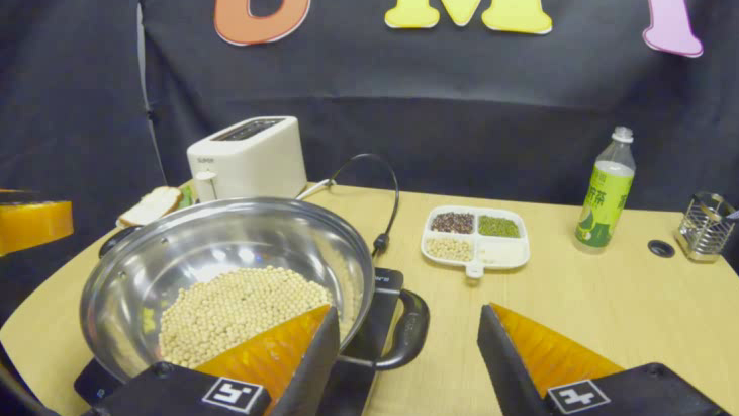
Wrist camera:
**Question:** Find the green bottle. Give the pixel, then the depth in centimetres. Not visible? Then just say 'skip'.
**Answer:** (608, 193), 36.3 cm

**Question:** Locate a pot and estimate the distance from the camera (centimetres). Not visible? Then just say 'skip'.
**Answer:** (212, 249), 36.8 cm

